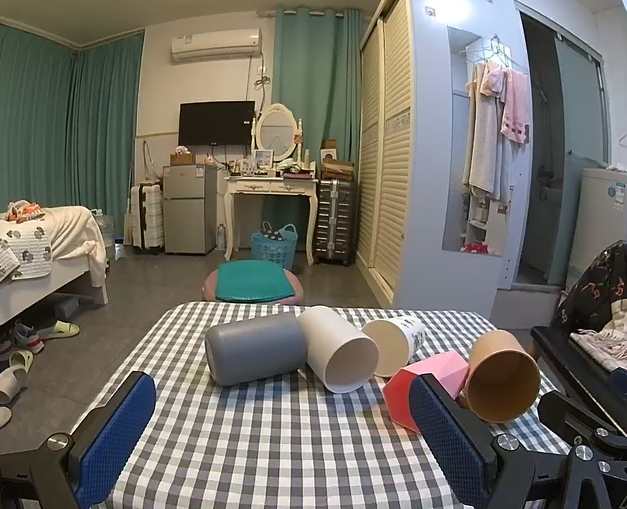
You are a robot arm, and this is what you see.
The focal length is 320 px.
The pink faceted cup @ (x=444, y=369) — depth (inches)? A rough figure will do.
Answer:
~11 inches
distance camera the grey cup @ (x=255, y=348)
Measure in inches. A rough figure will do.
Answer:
~13 inches
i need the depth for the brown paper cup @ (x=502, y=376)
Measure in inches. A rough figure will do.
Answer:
~13 inches
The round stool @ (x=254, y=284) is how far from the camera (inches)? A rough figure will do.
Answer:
~30 inches
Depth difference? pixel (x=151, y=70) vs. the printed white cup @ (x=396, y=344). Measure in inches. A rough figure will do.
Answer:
~91 inches
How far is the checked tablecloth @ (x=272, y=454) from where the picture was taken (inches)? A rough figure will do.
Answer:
~9 inches
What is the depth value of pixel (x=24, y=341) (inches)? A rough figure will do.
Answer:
~37 inches
